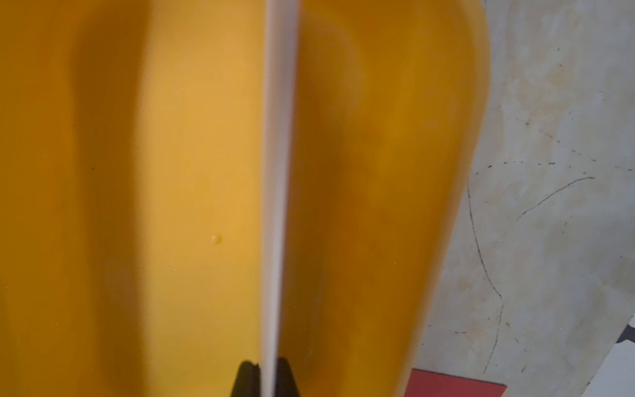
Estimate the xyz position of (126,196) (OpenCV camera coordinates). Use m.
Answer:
(-0.092, -0.001, 0.143)

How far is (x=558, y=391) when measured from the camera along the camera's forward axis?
360mm

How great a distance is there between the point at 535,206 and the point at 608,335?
18.4 cm

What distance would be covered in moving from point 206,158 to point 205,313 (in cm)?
8.4

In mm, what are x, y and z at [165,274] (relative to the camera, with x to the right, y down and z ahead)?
(-82, 38, 163)

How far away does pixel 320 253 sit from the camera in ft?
0.64

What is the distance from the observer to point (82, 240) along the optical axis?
13.6 cm

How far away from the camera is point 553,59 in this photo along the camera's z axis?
217 mm

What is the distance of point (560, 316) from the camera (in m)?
0.32

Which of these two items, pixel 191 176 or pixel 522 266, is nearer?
pixel 191 176

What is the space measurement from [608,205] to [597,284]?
70 mm

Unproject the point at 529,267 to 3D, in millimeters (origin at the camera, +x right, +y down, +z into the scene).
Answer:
(154, 48, 278)

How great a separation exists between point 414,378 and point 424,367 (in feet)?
0.04

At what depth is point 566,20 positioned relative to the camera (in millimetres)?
211

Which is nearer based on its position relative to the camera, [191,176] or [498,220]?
[191,176]

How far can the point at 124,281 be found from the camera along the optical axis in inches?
6.10

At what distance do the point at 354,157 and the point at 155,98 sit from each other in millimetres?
100

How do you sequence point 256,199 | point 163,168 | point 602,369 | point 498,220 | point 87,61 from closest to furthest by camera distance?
1. point 87,61
2. point 163,168
3. point 256,199
4. point 498,220
5. point 602,369

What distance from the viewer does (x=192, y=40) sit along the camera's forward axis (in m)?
0.13

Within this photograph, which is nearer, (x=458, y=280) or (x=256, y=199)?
(x=256, y=199)

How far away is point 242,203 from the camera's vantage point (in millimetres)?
166

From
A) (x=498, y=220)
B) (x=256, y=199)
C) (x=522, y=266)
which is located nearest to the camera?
(x=256, y=199)

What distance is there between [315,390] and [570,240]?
22.0 cm
